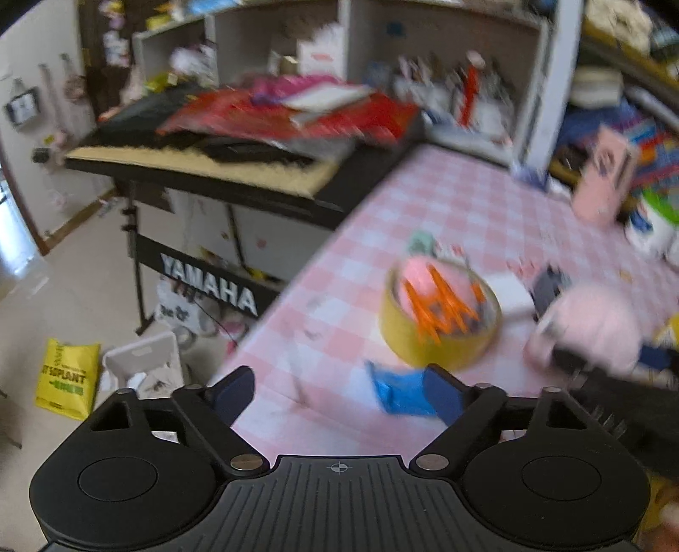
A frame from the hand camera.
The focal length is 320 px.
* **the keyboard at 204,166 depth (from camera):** 16.7 inches
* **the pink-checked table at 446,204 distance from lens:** 15.1 inches
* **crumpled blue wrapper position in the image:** 399,391
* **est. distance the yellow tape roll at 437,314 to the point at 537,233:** 11.1 inches
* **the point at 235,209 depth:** 39.0 inches
